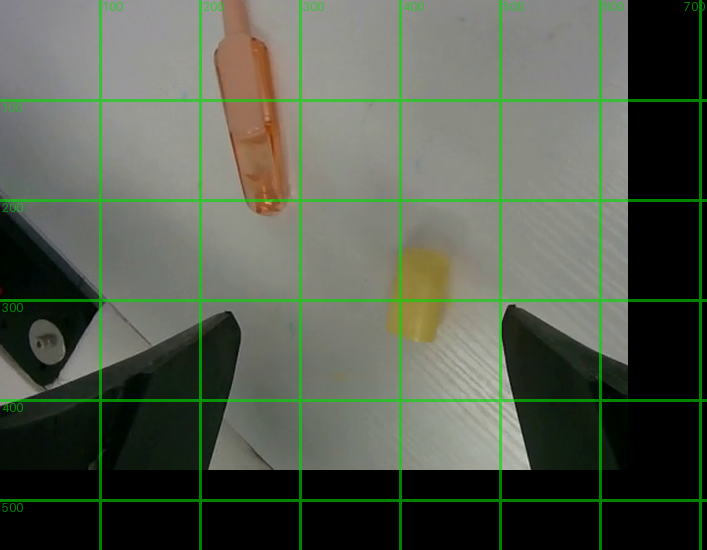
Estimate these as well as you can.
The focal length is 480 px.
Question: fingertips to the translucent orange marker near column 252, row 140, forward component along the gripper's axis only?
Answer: Counting only the direction the gripper points, the translucent orange marker near column 252, row 140 is ahead of the jaw tips by 0.111 meters.

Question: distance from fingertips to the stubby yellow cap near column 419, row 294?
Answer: Distance from the claw tips to the stubby yellow cap near column 419, row 294 is estimated at 0.064 meters.

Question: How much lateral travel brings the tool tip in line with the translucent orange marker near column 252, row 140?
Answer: Relative to the jaws, the side-to-side position of the translucent orange marker near column 252, row 140 is 0.059 meters to the left.

